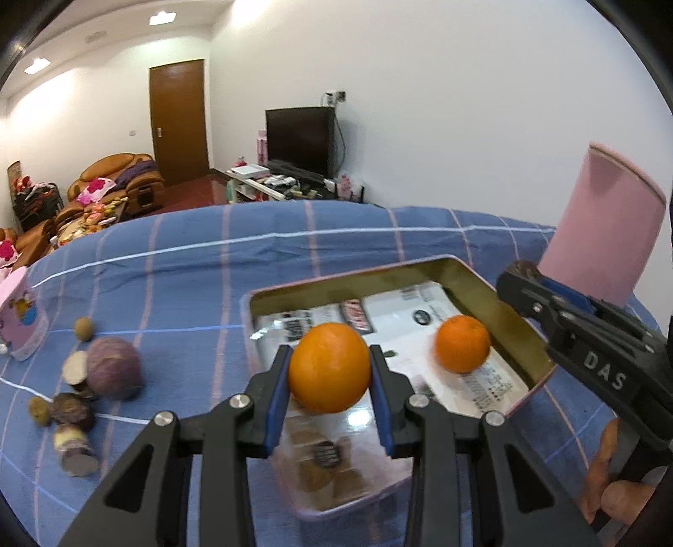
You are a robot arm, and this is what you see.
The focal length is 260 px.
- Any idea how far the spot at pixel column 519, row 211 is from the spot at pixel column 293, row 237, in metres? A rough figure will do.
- My estimate is 0.98 metres.
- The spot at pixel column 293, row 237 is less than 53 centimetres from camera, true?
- yes
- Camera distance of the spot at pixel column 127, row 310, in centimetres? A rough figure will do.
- Estimated at 21 centimetres.
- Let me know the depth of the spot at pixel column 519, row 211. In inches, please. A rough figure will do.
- Its depth is about 31 inches.
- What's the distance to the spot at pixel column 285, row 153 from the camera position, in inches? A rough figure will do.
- Somewhere near 65 inches.
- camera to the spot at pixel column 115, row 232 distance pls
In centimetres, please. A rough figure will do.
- Looks like 23 centimetres.
